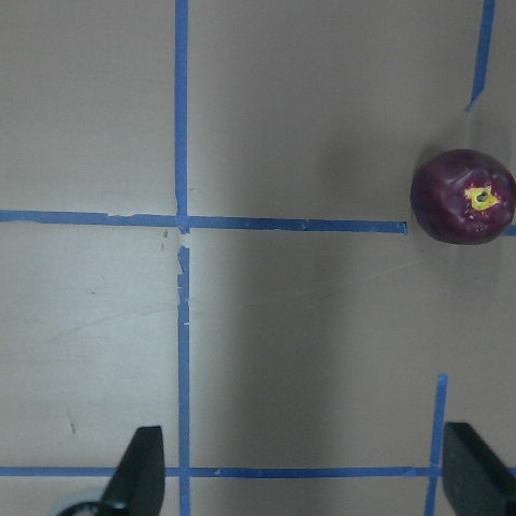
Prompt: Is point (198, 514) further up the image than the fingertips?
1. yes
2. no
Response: 2. no

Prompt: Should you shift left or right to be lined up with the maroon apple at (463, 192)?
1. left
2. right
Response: 2. right

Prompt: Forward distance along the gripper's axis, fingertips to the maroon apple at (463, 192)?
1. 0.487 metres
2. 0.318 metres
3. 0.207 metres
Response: 3. 0.207 metres

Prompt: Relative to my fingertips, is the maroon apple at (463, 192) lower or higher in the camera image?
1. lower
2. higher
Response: 2. higher

